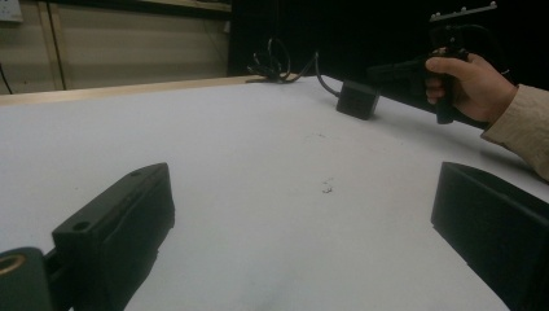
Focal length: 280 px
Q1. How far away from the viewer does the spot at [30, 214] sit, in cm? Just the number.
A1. 18.9

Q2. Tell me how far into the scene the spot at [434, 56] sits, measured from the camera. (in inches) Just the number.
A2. 16.0

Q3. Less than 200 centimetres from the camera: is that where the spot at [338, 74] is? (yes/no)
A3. yes

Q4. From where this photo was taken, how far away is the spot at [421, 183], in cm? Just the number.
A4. 31.7

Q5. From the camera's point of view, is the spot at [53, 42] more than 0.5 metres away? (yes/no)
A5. yes

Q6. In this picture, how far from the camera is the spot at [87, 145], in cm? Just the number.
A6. 27.3

